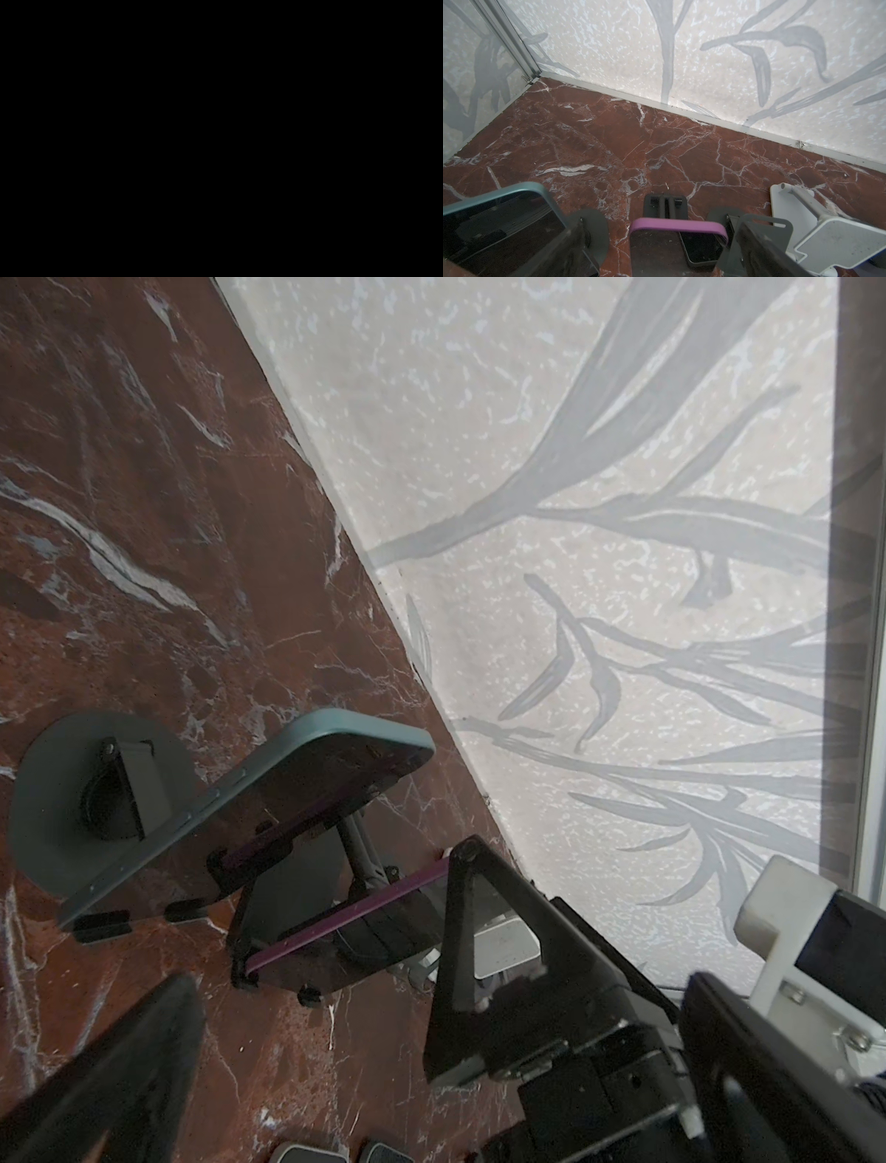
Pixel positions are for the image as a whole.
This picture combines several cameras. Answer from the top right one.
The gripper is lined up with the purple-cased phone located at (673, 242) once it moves 12 mm right and 24 mm down.
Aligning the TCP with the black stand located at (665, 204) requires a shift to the right.
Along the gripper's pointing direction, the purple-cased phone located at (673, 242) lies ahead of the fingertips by 7 mm.
